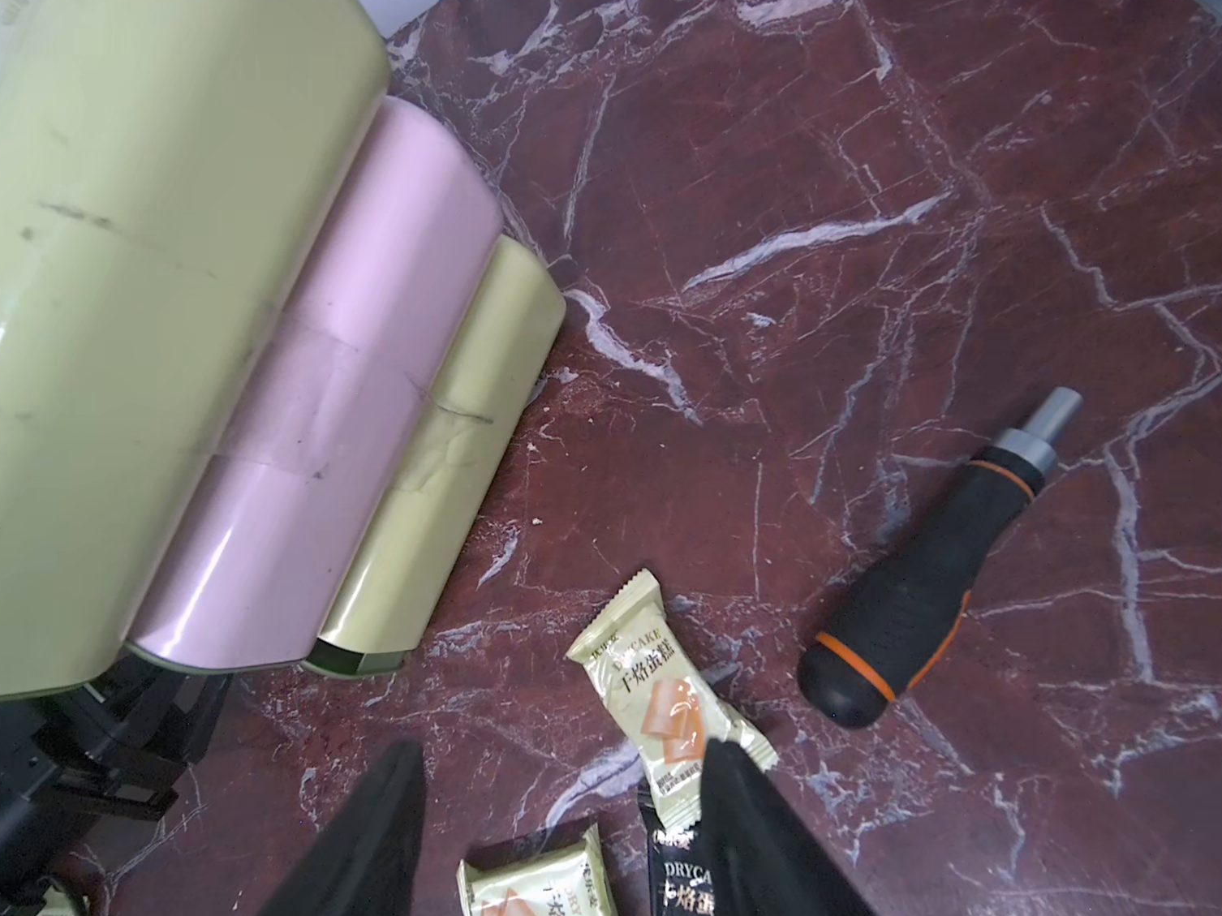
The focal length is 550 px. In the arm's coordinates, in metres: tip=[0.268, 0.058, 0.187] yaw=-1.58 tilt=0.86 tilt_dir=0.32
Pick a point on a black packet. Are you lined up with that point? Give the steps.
Black packet: pixel (682, 904)
Going straight down, the gripper lands at: (692, 705)
Offset right in the image: about -0.009 m
Offset up in the image: about -0.070 m
Image right, in the arm's axes = (cos(yaw), sin(yaw)) = (cos(-1.58), sin(-1.58)) = (-0.009, -1.000)
Image up, in the arm's axes = (-sin(yaw), cos(yaw)) = (1.000, -0.009)
Move = offset right * image right + offset up * image up = -0.009 * (-0.009, -1.000) + (-0.070) * (1.000, -0.009) = (-0.070, 0.010) m
New position = tip + move = (0.268, 0.058) + (-0.070, 0.010) = (0.198, 0.068) m
Length of the move = sqrt((-0.070)^2 + 0.010^2) = 0.071 m
Lined up (within 0.02 m)? 0.071 >= 0.02, so no
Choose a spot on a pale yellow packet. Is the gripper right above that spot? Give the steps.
Pale yellow packet: pixel (666, 708)
Going straight down, the gripper lands at: (692, 705)
Offset right in the image: about -0.011 m
Offset up in the image: about -0.002 m
Image right, in the arm's axes = (cos(yaw), sin(yaw)) = (cos(-1.58), sin(-1.58)) = (-0.009, -1.000)
Image up, in the arm's axes = (-sin(yaw), cos(yaw)) = (1.000, -0.009)
Move = offset right * image right + offset up * image up = -0.011 * (-0.009, -1.000) + (-0.002) * (1.000, -0.009) = (-0.002, 0.011) m
New position = tip + move = (0.268, 0.058) + (-0.002, 0.011) = (0.266, 0.069) m
Length of the move = sqrt((-0.002)^2 + 0.011^2) = 0.011 m
Lined up (within 0.02 m)? 0.011 < 0.02, so yes
